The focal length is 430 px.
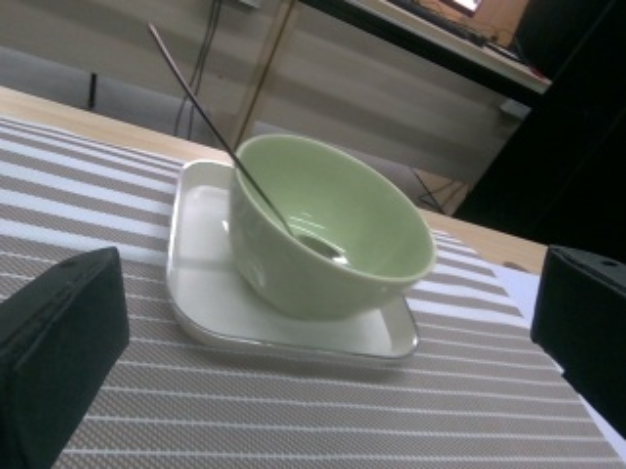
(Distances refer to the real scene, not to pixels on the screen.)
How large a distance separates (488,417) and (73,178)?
0.949 feet

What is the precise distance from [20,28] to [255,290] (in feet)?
4.125

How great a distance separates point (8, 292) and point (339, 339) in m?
0.167

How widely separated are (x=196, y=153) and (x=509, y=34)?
6.812 feet

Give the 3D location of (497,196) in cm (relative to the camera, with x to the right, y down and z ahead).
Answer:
(60.4, -12.5, 142.7)

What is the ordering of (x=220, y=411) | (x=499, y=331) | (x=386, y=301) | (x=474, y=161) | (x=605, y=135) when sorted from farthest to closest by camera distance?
(x=474, y=161) → (x=605, y=135) → (x=499, y=331) → (x=386, y=301) → (x=220, y=411)

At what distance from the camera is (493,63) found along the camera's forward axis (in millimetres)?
1226

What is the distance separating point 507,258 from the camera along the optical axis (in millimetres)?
490

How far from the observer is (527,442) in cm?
25.8

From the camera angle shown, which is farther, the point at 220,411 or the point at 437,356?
the point at 437,356

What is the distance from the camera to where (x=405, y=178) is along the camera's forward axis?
2202 millimetres

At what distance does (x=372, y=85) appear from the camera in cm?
149.2

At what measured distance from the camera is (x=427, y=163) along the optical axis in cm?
180.1

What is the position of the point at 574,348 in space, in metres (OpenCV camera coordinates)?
(0.048, 0.021, 0.080)

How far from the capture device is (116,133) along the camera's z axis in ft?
1.132

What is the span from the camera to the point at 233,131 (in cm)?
146.9

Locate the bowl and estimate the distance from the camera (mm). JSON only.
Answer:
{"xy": [333, 229], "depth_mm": 291}

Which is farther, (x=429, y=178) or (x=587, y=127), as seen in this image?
(x=429, y=178)
